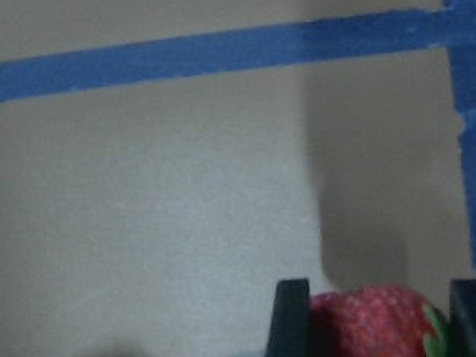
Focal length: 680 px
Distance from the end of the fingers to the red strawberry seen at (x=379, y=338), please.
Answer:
2.5 cm
